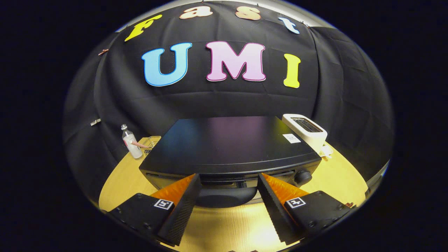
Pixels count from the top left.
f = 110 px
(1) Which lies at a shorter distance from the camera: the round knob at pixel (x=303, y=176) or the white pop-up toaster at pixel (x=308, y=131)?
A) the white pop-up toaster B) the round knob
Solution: B
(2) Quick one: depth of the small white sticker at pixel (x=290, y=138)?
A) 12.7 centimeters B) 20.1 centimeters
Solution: B
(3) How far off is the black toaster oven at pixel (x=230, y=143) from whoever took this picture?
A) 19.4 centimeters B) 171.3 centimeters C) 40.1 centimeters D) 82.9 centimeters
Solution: A
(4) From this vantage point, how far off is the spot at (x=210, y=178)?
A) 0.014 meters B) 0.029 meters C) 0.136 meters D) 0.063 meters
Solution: C
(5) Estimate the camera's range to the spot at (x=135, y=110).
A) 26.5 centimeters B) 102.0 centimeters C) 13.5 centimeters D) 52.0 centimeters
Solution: D
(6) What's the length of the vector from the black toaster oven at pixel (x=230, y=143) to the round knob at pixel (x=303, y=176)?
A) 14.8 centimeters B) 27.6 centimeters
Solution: A
